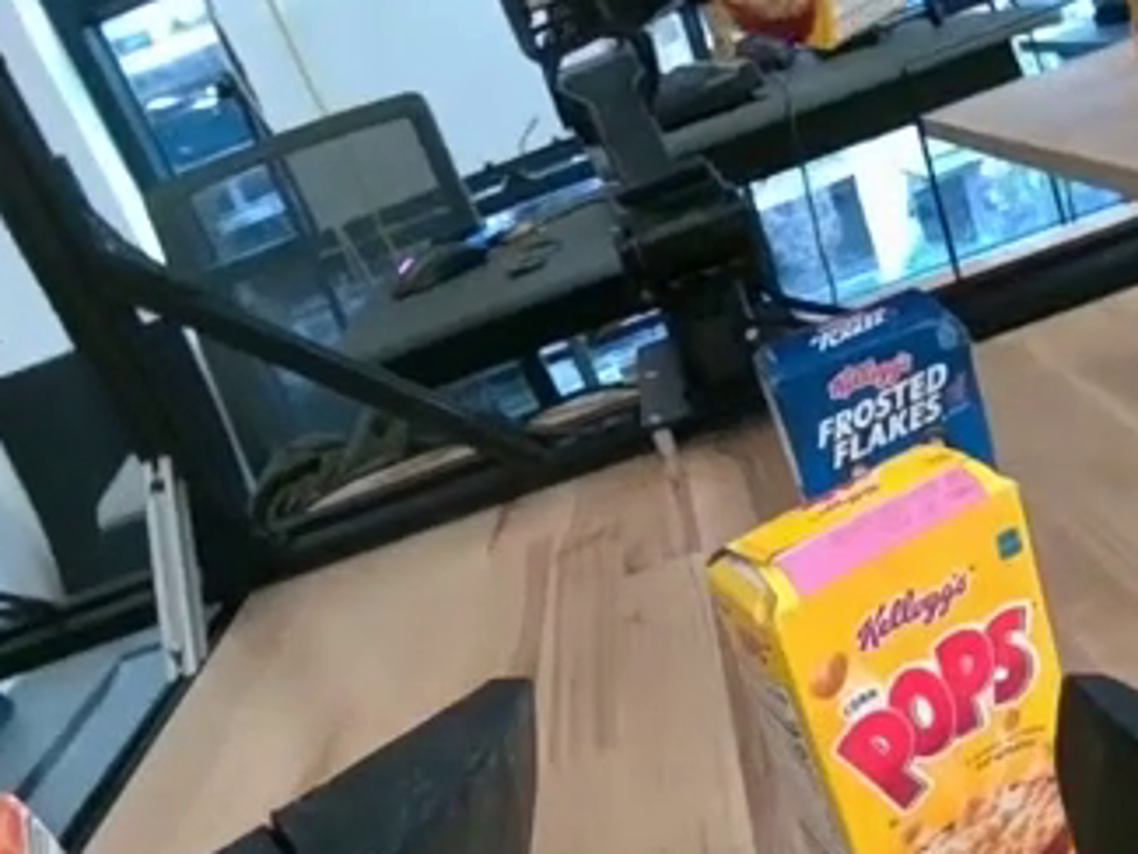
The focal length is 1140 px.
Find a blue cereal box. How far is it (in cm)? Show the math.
Position in the image: (866, 379)
Endpoints: (777, 421), (971, 372)
Apparent size = √((971 - 777)² + (421 - 372)²) = 200 px
Physical size ≈ 7.4 cm
Depth = focal length × physical size / apparent size = 1140 × 7.4 / 200 = 42.2 cm
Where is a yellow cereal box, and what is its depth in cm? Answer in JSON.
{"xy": [880, 582], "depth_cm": 27.0}
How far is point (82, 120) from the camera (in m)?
3.40
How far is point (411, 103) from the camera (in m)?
1.73
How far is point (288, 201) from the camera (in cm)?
171.2
